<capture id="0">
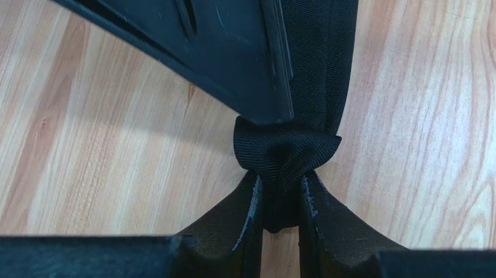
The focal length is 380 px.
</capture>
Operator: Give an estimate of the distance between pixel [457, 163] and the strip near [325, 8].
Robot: Somewhere around 84mm.
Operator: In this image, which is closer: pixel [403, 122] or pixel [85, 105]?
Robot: Looks like pixel [403, 122].
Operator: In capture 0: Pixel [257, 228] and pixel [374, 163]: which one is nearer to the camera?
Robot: Pixel [257, 228], by the look of it.
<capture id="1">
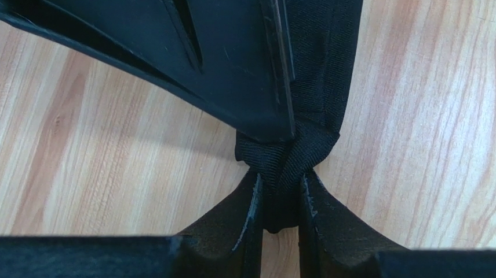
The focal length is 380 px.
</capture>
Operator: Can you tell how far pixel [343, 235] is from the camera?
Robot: Around 80mm.
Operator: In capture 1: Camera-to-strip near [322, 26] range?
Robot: Roughly 155mm from the viewpoint.
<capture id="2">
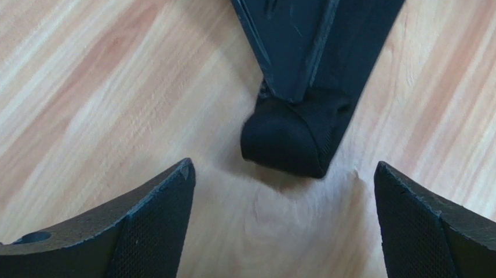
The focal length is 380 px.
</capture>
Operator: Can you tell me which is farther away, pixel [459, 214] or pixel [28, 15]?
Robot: Pixel [28, 15] sits farther back.
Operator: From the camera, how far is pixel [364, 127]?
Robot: Depth: 165mm.
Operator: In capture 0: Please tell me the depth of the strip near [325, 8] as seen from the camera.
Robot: It's about 156mm away.
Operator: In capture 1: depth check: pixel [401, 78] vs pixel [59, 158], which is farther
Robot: That would be pixel [59, 158].
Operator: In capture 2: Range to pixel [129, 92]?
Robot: 166mm or so.
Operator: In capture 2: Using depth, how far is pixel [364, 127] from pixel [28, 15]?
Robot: I'd say 158mm.
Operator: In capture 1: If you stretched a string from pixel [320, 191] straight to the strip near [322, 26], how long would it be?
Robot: Roughly 77mm in a straight line.
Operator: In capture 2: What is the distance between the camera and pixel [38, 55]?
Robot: Roughly 170mm from the viewpoint.
